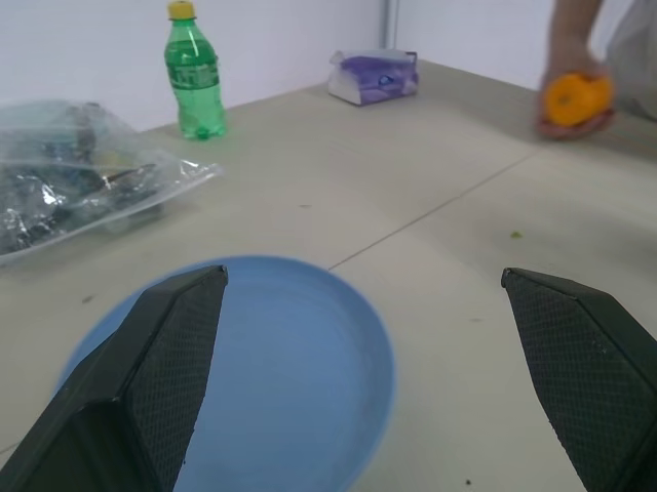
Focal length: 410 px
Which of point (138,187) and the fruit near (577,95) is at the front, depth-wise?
Point (138,187), by the look of it.

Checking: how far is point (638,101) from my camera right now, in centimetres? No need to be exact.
Close to 63 centimetres.

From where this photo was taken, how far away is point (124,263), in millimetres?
Close to 357 millimetres.

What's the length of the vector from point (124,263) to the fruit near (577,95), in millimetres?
It's about 559 millimetres.

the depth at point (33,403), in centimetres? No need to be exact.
Looks like 24 centimetres.

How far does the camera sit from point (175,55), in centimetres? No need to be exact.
The camera is 51 centimetres from point (175,55).

